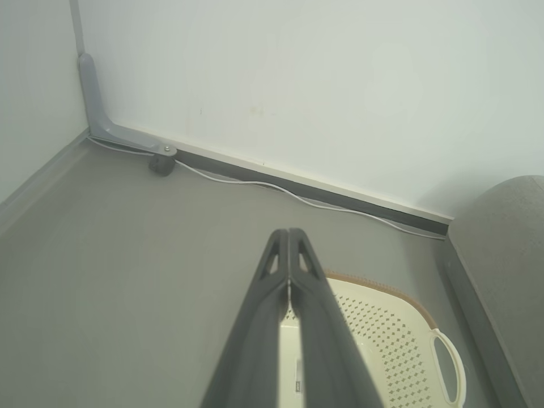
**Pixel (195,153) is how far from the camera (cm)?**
79.5 centimeters

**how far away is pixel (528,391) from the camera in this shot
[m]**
0.395 meters

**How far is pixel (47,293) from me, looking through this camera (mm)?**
494 millimeters

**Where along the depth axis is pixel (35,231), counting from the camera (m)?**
0.574 meters

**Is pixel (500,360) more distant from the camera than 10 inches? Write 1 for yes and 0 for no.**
1

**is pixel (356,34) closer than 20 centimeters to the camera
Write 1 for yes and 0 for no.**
0

